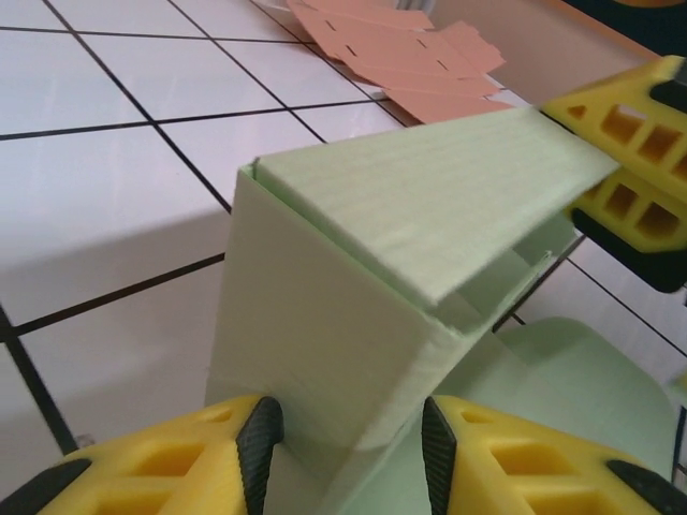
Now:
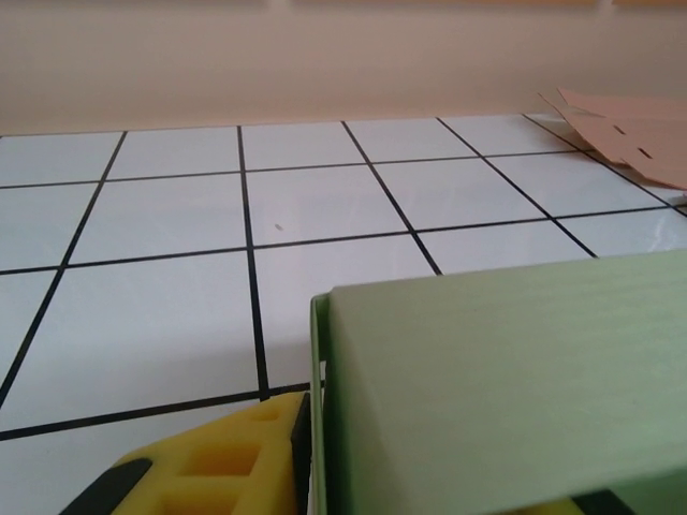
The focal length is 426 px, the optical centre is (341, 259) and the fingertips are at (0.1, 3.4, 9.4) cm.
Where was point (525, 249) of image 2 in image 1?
[269, 138]
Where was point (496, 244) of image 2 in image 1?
[244, 134]
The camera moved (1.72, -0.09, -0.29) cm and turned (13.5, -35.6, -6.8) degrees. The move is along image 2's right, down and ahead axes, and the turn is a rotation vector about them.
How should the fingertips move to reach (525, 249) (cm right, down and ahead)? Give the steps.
In image 1: (269, 138)
Lens distortion: small
Corrected for the turn = (269, 138) rotated by (-13.5, 35.6, 6.8) degrees = (557, 246)
Disparity in x = 557 - 525 = 32 px
Pixels from centre = 557 - 341 = 216 px
Depth = (focal length * move right - pixels from centre * move ahead) / disparity = (426 * 1.72 - 216 * (-0.29)) / 32 = (732.72 - (-62.64)) / 32 = 795.36 / 32 = 24.9 cm
Right of the camera = (x - centre x) * depth / focal length = (525 - 341) * 24.9 / 426 = 10.8 cm
Down from the camera = (y - centre y) * depth / focal length = (249 - 259) * 24.9 / 426 = -0.6 cm
Offset = (right, down, depth) - fingertips = (10.8, -0.6, 24.9) - (0.1, 3.4, 9.4) = (10.7, -4.0, 15.5) cm
Is that point where the fingertips would close? no
